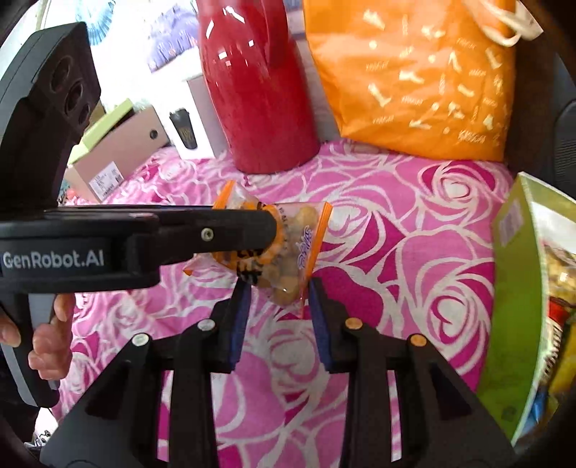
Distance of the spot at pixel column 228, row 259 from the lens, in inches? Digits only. 4.5
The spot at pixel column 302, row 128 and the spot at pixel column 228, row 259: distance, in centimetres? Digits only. 21.2
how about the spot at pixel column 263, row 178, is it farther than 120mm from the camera Yes.
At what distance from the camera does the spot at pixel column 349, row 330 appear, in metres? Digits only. 0.071
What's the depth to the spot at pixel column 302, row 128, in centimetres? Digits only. 26.1
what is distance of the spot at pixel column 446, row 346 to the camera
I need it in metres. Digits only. 0.107
